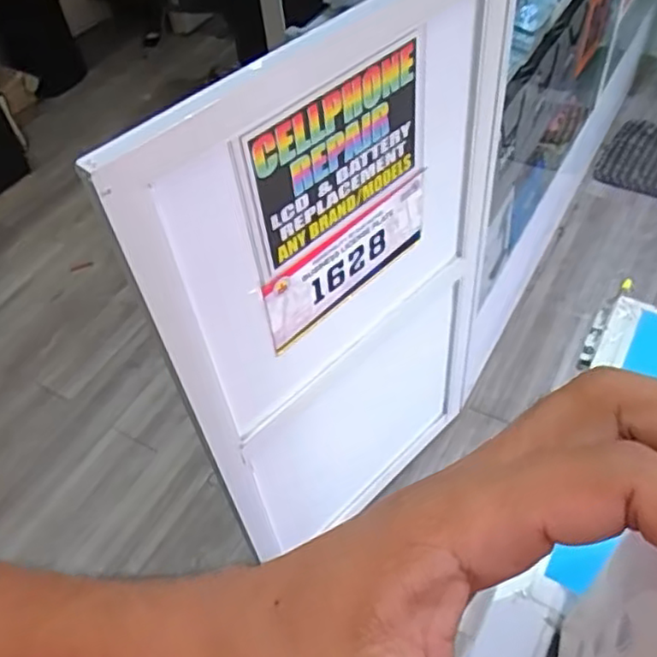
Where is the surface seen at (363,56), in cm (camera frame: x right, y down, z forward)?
(3.7, -29.4, 71.3)

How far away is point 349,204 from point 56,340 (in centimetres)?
129.1

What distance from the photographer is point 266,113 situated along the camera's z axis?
2.143ft

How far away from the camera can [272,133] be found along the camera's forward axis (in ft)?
2.222

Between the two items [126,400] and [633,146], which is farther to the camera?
[633,146]

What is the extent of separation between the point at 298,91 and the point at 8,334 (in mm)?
1511

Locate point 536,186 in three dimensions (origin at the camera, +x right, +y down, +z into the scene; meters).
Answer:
(0.482, -0.328, 1.527)

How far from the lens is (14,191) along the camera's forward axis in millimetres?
2243

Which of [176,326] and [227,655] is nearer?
[227,655]

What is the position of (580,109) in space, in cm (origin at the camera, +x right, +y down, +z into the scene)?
(71.0, -61.6, 186.0)

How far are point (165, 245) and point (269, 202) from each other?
0.137 m

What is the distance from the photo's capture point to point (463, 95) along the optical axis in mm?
907

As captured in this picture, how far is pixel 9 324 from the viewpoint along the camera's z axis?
191.2cm

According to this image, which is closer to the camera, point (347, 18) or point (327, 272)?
point (347, 18)

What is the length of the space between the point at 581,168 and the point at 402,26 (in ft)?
4.626

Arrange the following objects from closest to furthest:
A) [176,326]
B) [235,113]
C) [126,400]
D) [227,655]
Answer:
[227,655]
[235,113]
[176,326]
[126,400]

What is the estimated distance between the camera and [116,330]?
185.1 cm

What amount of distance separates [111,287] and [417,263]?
3.762ft

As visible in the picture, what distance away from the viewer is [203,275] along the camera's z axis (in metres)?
0.722

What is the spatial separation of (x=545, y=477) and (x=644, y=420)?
3.1cm

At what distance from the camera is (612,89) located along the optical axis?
2.047 m

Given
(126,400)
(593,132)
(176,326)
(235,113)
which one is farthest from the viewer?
(593,132)

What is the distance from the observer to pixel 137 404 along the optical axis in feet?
5.501
